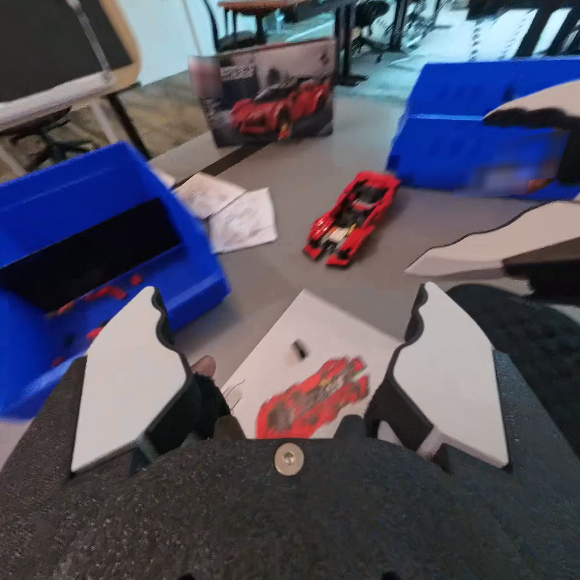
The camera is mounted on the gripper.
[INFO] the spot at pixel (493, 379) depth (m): 0.07
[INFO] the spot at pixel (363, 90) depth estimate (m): 2.54
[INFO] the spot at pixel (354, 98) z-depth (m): 2.44
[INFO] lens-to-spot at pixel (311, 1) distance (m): 1.75
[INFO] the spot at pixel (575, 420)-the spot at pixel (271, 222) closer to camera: spot at pixel (575, 420)
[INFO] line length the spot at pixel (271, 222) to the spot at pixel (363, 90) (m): 3.05
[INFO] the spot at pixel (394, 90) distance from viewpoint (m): 2.45
